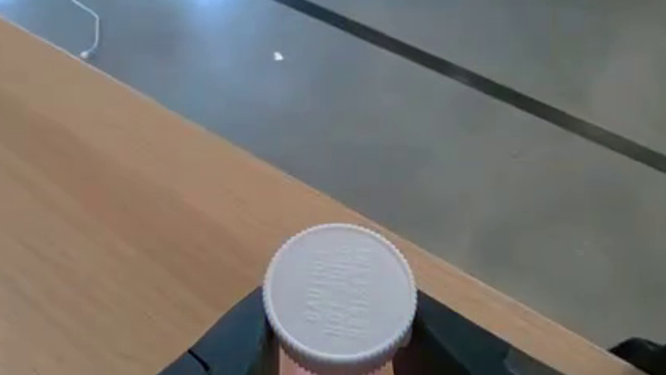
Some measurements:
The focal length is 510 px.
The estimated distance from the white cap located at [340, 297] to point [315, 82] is 5.3 ft.
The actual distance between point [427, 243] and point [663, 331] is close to 2.0 ft.
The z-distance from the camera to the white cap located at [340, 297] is 0.3 ft.
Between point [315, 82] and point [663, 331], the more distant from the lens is point [315, 82].
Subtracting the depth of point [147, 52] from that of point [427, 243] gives -1.1 ft.
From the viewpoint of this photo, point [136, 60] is 5.4 ft away.
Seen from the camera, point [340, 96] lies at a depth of 5.4 ft.
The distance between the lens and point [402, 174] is 4.8 ft.
